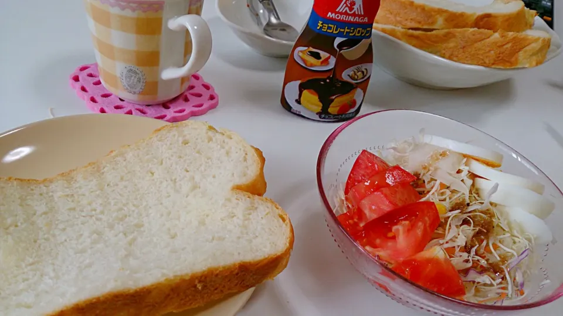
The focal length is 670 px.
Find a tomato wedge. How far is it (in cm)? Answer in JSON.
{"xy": [400, 231], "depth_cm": 39.5}
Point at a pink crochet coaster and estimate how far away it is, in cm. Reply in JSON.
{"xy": [160, 111], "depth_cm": 48.9}
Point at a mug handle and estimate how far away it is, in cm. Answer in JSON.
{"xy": [197, 46], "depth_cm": 45.4}
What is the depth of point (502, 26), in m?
0.55
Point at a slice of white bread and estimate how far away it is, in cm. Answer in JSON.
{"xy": [477, 45], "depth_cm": 53.7}
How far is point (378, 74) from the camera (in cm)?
60.6
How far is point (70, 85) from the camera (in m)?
0.50
